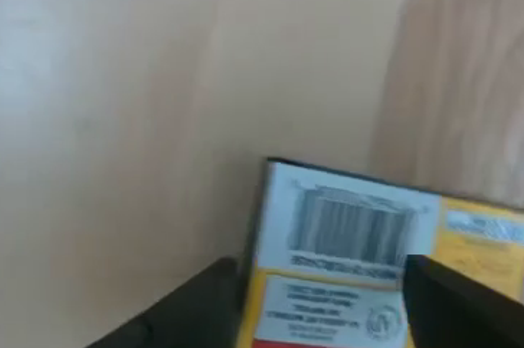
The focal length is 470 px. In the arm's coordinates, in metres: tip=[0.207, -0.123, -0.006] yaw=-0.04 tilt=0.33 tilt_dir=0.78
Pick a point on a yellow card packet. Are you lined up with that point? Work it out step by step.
Yellow card packet: pixel (360, 328)
Spot straight below the gripper: (326, 276)
Error right in the image ≈ 0.005 m
Error up in the image ≈ -0.011 m
Image right, in the arm's axes = (cos(yaw), sin(yaw)) = (cos(-0.04), sin(-0.04)) = (0.999, -0.040)
Image up, in the arm's axes = (-sin(yaw), cos(yaw)) = (0.040, 0.999)
Move = error right × image right + error up × image up = 0.005 × (0.999, -0.040) + (-0.011) × (0.040, 0.999) = (0.005, -0.011) m
Target = tip + move = (0.207, -0.123) + (0.005, -0.011) = (0.212, -0.134) m
Length of the move = √(0.005² + (-0.011)²) = 0.012 m
Lined up (within 0.02 m)? 0.012 < 0.02, so yes
